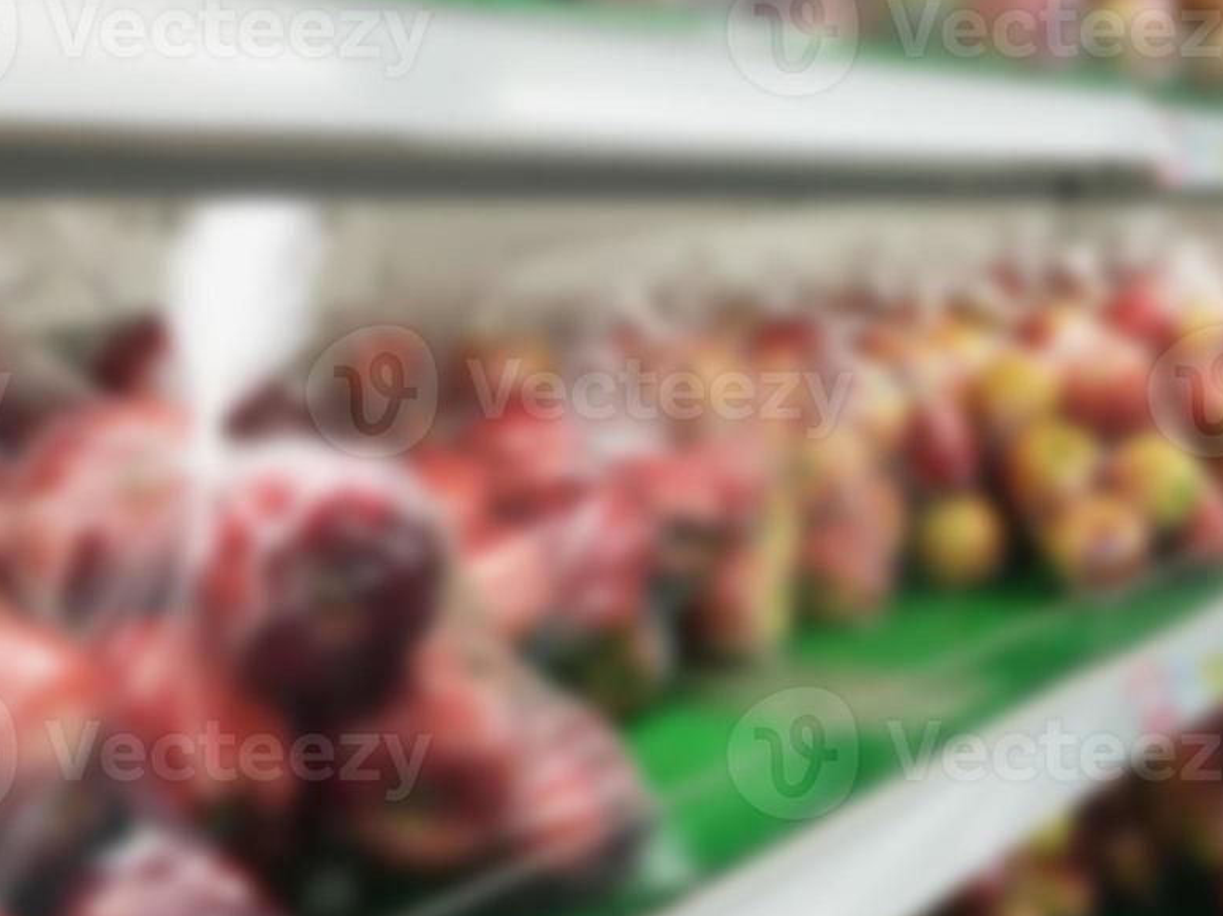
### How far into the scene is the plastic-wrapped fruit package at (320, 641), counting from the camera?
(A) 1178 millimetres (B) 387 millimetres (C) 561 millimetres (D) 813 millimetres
D

